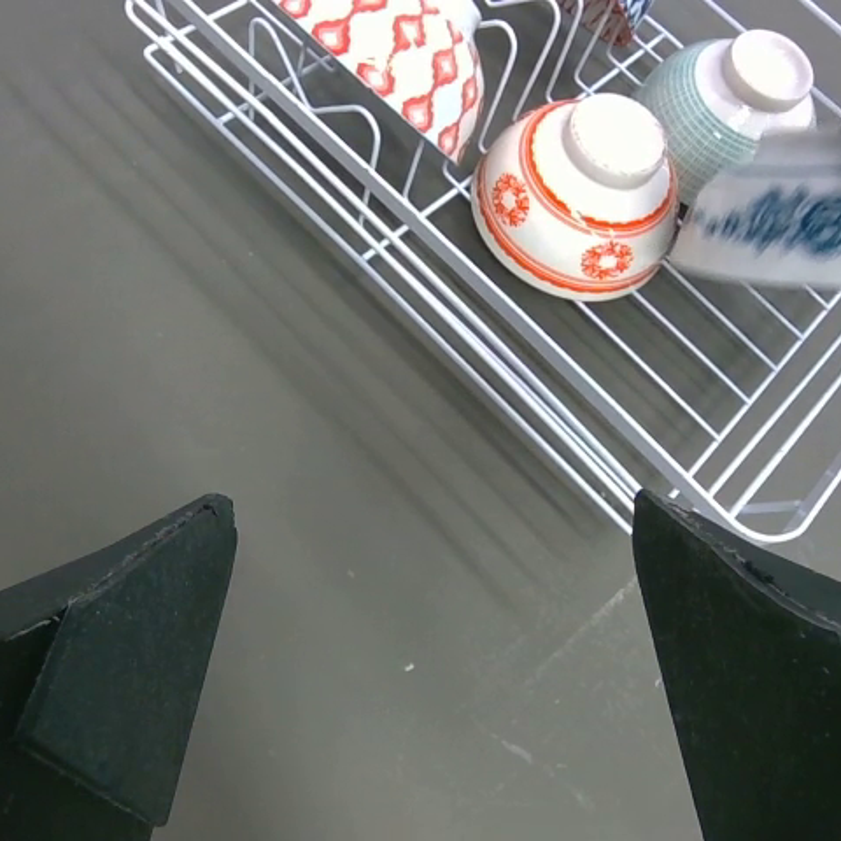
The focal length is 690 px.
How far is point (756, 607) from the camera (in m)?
0.091
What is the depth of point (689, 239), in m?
0.312
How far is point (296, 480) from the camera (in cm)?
32.8
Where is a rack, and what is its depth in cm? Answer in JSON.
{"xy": [706, 393], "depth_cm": 37.9}
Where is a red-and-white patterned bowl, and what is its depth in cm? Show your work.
Position in the image: (575, 191)
Opposite edges: (476, 227), (673, 178)
Span in pixels = sqrt((673 - 476)**2 + (227 - 178)**2) = 203 px
Physical span ~ 10.0 cm
Distance = focal length * physical span / span in pixels = 690 * 10.0 / 203 = 34.0 cm
